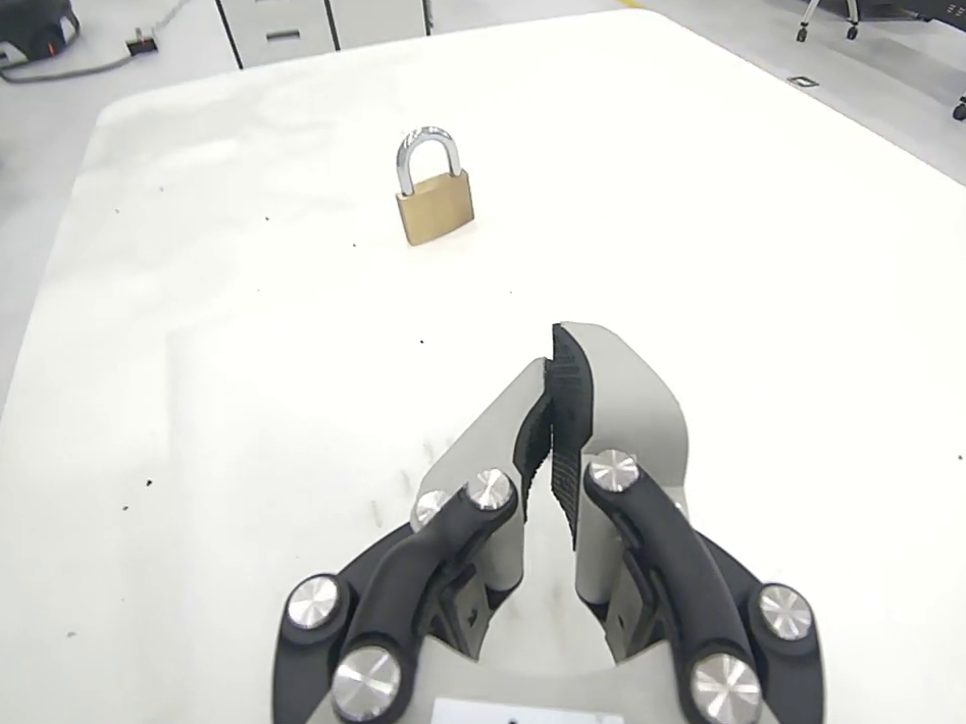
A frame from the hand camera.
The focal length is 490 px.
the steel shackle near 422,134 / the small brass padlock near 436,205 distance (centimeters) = 4.1
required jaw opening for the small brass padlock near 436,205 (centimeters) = 4.1
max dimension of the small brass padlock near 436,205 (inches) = 2.4
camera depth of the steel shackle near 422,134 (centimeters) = 25.5
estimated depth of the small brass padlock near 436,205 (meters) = 0.283
